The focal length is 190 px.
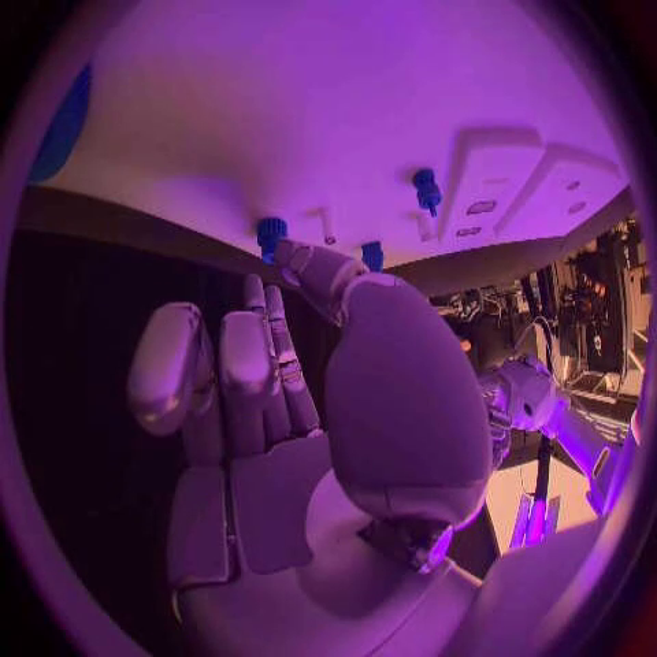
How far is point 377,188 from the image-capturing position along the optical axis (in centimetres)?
9.7

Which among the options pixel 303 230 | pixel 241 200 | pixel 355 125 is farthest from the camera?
pixel 303 230

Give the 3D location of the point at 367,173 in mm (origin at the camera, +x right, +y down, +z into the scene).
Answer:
(24, -68, 85)

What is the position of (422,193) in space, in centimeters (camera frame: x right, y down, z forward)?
(5.6, -6.1, 8.5)

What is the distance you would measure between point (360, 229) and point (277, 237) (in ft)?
0.23

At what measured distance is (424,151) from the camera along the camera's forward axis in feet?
0.23

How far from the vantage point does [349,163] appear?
79 millimetres

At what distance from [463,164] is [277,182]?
10.0cm

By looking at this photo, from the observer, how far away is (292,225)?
12.4 centimetres

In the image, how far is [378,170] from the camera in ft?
0.27

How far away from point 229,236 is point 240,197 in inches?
1.53

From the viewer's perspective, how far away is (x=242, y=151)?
0.06m

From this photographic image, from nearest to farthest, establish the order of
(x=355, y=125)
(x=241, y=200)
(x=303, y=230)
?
(x=355, y=125) < (x=241, y=200) < (x=303, y=230)

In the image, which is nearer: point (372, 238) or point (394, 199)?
point (394, 199)

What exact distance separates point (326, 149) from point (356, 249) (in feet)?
0.36

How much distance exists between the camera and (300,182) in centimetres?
8.8

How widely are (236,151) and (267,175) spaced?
0.067ft

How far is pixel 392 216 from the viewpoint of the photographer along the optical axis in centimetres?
12.5

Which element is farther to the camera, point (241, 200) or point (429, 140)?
point (241, 200)

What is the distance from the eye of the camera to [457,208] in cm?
10.1

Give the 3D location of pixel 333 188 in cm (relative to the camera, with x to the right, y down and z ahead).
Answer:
(0.5, -6.5, 9.5)

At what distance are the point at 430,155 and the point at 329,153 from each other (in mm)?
54

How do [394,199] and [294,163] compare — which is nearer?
[294,163]
